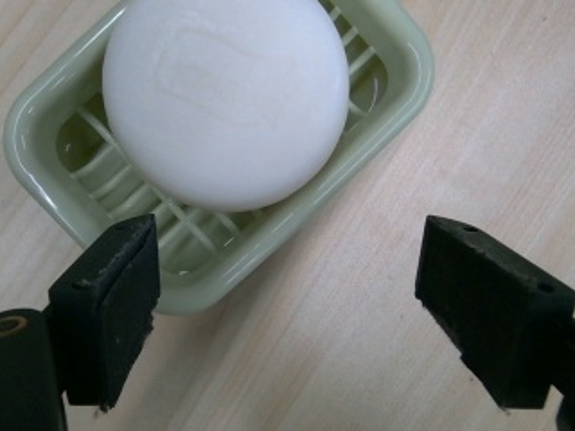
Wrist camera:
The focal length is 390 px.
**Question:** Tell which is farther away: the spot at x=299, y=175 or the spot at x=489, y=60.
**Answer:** the spot at x=489, y=60

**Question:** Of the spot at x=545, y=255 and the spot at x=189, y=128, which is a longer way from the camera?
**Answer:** the spot at x=545, y=255

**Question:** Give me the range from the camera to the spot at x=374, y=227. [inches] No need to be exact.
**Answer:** 6 in

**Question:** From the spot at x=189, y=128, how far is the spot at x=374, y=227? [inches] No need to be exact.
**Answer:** 4 in

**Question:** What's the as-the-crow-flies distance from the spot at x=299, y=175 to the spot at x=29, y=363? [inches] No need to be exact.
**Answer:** 3 in

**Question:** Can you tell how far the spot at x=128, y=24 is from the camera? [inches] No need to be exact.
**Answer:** 4 in

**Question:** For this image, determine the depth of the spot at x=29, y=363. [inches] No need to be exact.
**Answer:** 2 in

